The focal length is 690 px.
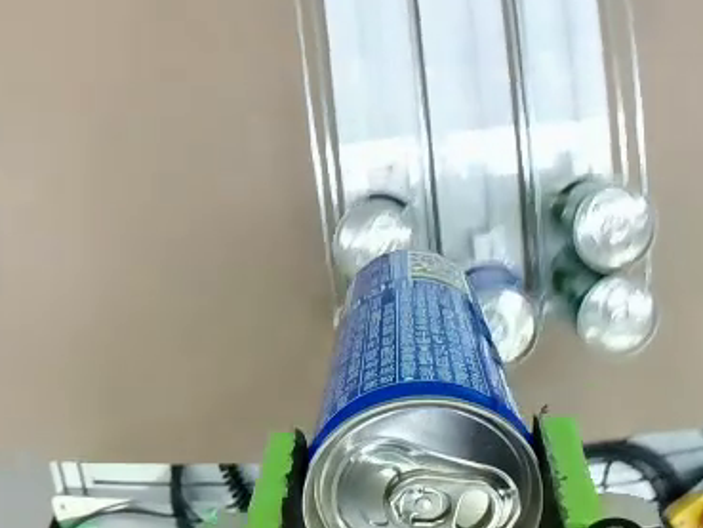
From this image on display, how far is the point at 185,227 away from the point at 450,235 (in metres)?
0.22

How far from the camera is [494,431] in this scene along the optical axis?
13.9 cm

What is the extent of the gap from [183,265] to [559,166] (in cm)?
32.3

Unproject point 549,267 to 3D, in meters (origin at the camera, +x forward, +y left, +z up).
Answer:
(0.532, -0.158, -0.002)

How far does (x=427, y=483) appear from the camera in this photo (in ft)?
0.46

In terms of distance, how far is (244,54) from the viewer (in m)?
0.54

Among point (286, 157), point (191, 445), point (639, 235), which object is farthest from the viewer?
point (191, 445)

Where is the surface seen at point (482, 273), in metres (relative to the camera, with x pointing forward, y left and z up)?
(0.453, -0.088, -0.006)

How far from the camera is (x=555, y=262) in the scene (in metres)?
0.52

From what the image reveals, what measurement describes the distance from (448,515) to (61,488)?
2.704ft

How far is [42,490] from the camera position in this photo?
48.40 inches

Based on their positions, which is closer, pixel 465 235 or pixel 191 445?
pixel 465 235

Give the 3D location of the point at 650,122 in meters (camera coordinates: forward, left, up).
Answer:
(0.508, -0.238, 0.115)

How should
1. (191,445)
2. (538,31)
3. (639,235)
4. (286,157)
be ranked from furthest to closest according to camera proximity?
(191,445), (286,157), (538,31), (639,235)

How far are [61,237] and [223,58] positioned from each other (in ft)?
0.72

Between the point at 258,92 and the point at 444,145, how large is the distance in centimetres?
15.7

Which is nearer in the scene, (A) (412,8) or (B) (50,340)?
(A) (412,8)

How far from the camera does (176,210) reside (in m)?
0.57

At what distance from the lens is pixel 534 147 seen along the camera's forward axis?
521 millimetres

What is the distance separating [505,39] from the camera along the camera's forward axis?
510mm

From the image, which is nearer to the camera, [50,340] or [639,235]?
[639,235]

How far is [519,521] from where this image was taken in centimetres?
13.9

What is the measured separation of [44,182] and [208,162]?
0.16m
